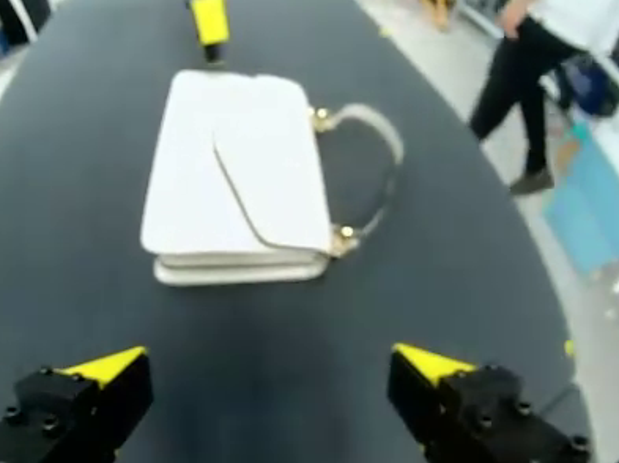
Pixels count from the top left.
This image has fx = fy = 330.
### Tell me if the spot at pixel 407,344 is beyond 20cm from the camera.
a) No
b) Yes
b

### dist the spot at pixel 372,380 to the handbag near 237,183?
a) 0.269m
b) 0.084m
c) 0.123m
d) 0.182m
d

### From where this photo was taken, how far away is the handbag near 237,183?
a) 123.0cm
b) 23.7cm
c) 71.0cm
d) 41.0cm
b

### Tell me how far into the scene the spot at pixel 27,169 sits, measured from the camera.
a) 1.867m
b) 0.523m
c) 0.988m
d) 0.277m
d

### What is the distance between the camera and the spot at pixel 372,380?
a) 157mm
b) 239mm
b

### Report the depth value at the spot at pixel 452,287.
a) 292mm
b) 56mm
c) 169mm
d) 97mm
a

